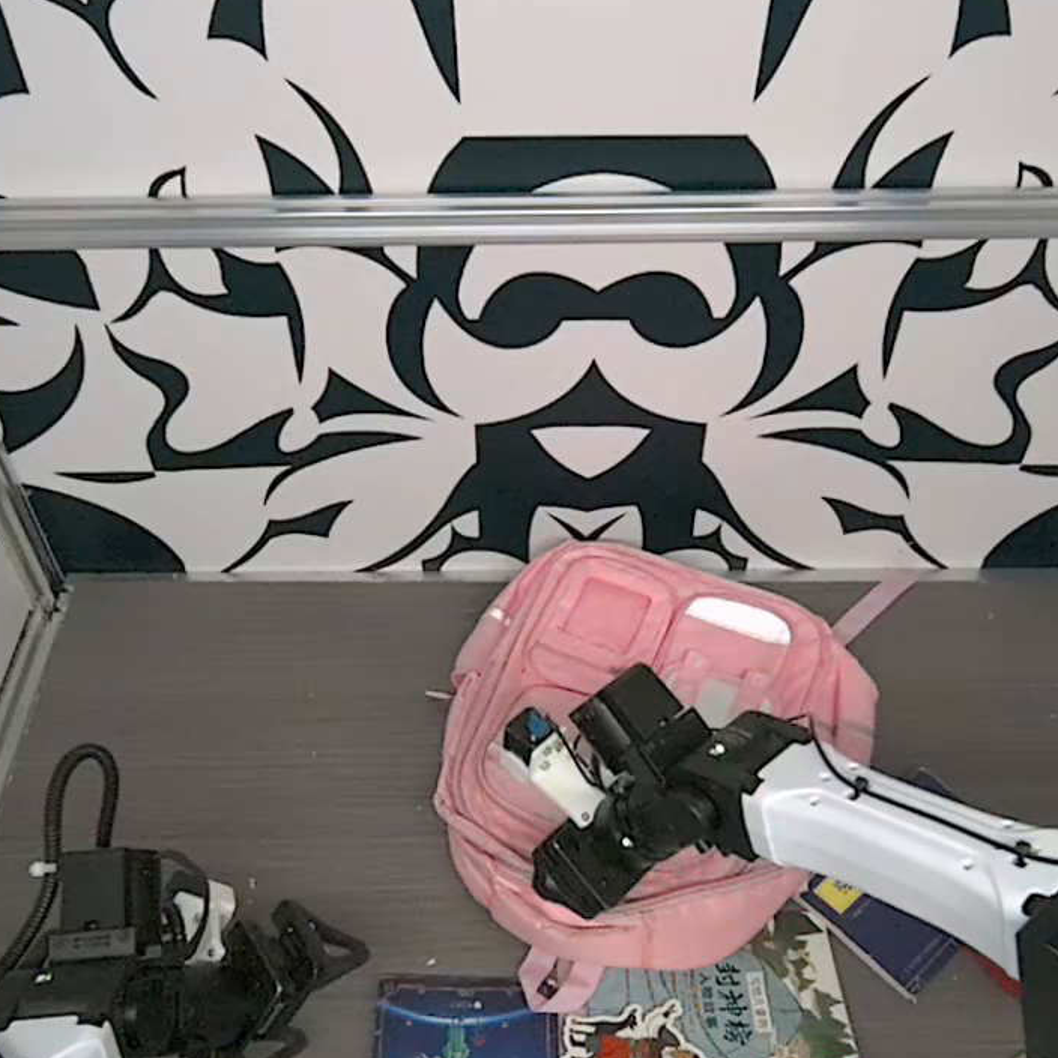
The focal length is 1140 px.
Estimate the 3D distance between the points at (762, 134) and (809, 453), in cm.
33.8
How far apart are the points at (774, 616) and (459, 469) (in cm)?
35.8
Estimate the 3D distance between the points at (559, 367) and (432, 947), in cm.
55.2
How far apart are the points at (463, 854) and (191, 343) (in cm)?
54.4
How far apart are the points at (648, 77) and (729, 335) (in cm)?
25.2
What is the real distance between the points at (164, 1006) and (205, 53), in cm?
70.3
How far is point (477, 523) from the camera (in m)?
1.237
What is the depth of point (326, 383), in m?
1.109
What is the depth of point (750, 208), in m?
0.977
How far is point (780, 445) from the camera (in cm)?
116.9
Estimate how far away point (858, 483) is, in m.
1.202
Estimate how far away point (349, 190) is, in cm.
96.1
